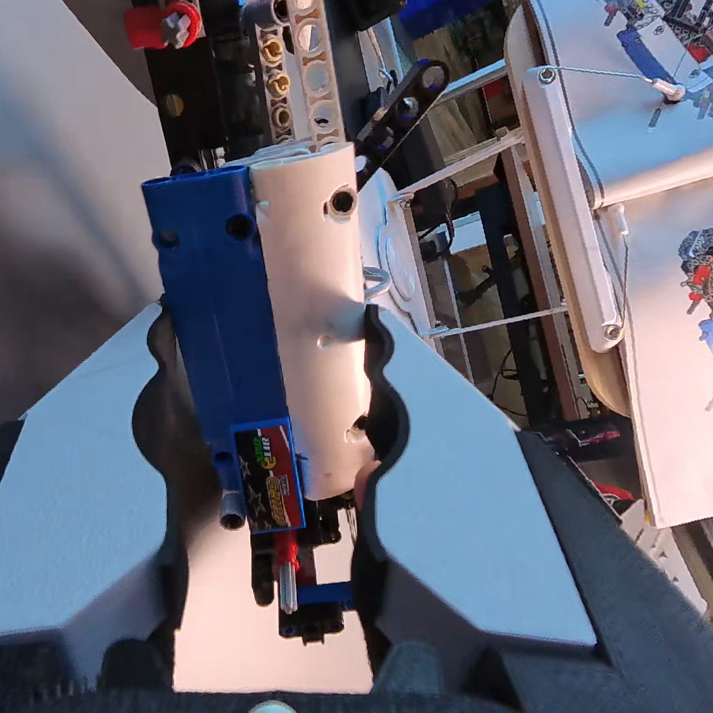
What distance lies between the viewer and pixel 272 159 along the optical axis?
0.119 m

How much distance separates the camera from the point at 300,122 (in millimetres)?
313

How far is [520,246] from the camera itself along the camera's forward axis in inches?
71.83

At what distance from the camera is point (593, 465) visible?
527 mm

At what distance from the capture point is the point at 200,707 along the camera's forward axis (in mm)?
50

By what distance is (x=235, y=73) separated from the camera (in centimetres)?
12.1

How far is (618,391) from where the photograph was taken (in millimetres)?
444
